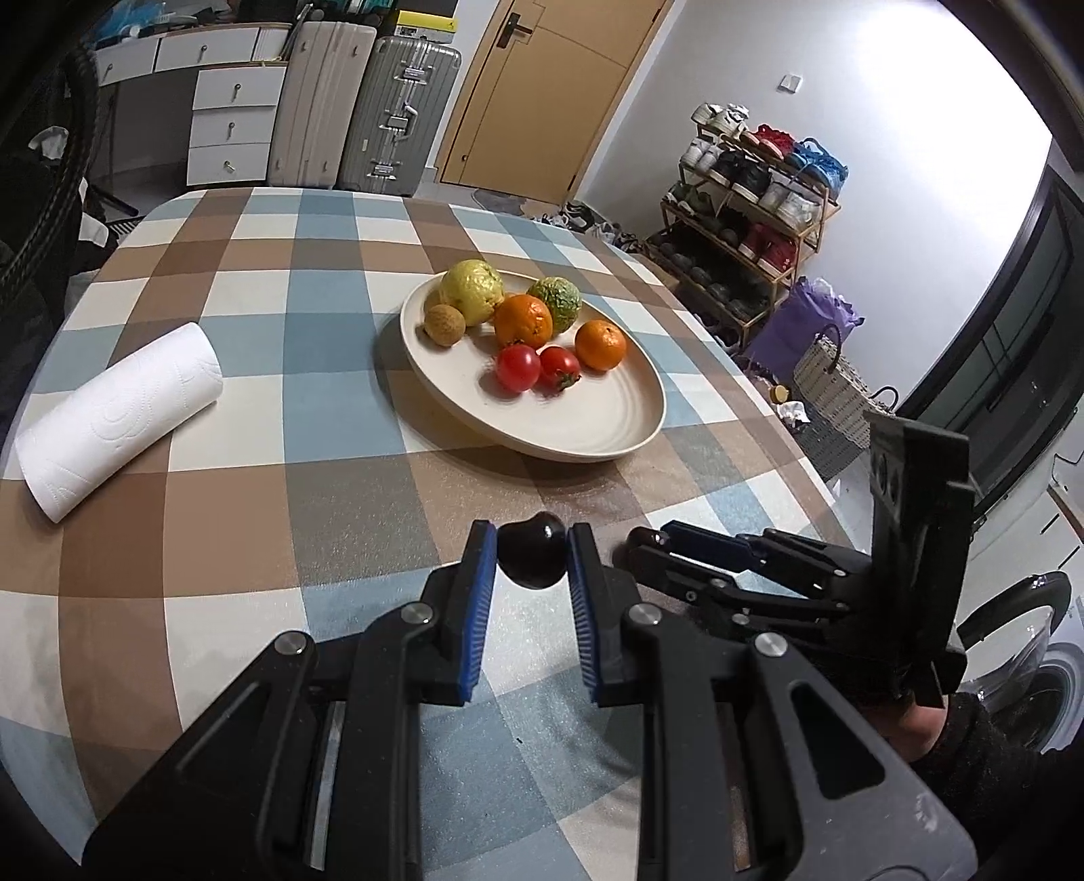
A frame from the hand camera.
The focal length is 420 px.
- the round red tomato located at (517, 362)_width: 2.8 centimeters
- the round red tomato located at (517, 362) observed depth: 25.5 centimeters
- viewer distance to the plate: 29.7 centimeters
